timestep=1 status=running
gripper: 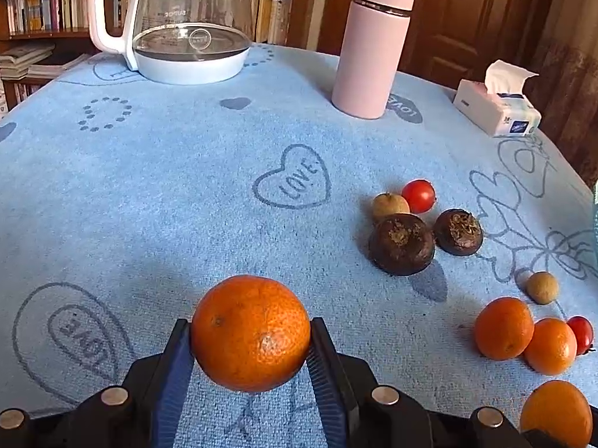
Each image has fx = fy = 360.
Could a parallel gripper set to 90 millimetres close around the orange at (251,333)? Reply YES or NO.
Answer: YES.
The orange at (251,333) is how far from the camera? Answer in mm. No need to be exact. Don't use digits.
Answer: One hundred millimetres.
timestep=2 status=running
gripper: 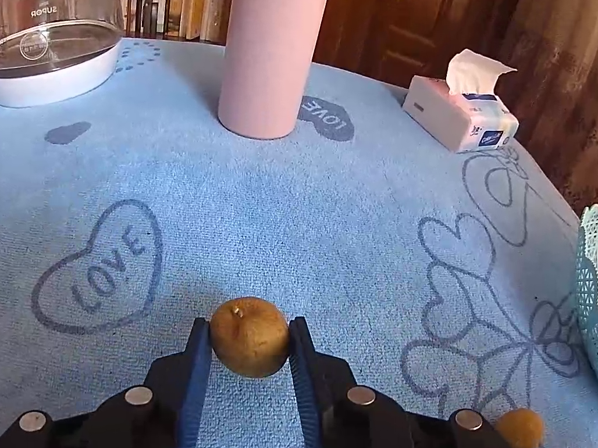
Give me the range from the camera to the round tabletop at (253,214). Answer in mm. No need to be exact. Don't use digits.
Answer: Two hundred millimetres.
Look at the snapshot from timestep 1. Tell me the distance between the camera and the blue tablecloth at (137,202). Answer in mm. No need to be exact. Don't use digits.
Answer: Two hundred thirty-two millimetres.
